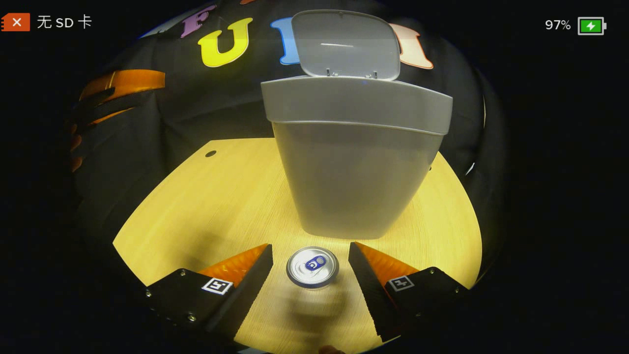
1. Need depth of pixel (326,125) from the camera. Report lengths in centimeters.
12.2 centimetres.
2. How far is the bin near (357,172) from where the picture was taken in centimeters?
15.4 centimetres.
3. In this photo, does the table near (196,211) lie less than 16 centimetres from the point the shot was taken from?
No.
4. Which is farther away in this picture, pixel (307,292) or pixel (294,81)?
Pixel (307,292).
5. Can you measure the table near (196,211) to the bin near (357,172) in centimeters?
39.9 centimetres.
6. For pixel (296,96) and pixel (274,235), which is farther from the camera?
Pixel (274,235).
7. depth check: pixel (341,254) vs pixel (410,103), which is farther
Pixel (341,254).
